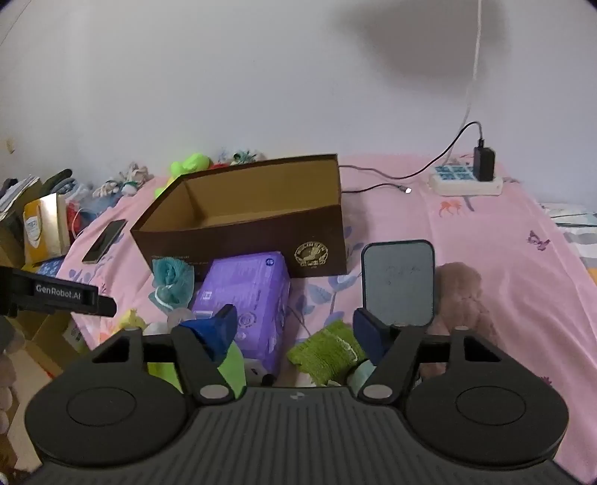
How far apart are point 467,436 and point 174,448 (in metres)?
0.056

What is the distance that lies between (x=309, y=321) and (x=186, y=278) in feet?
0.608

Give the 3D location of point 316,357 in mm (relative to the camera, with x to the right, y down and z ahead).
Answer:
(18, 110, 252)

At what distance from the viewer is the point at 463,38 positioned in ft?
1.548

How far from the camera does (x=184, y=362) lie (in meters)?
0.067

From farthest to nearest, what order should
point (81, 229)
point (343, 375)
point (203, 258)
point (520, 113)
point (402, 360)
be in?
point (81, 229), point (520, 113), point (203, 258), point (343, 375), point (402, 360)

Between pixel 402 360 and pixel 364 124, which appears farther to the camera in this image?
pixel 364 124

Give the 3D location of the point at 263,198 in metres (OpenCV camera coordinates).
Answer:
(-0.070, -0.092, 0.560)

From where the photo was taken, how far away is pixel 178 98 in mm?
703

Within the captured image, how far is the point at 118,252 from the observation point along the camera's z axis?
0.545 meters

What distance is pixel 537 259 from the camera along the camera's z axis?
1.084 ft

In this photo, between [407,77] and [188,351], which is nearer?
[188,351]

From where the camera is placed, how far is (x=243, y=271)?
1.115ft

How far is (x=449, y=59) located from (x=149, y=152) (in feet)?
3.171

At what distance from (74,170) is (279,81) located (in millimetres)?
998

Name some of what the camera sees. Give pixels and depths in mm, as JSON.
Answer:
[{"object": "brown plush", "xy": [463, 298], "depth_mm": 260}, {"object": "purple pack", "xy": [246, 295], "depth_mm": 306}, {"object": "mounted phone", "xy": [397, 283], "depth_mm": 245}, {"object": "green cloth", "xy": [325, 350], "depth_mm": 259}]

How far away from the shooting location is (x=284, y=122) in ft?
2.362

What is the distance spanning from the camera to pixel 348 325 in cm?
32.2
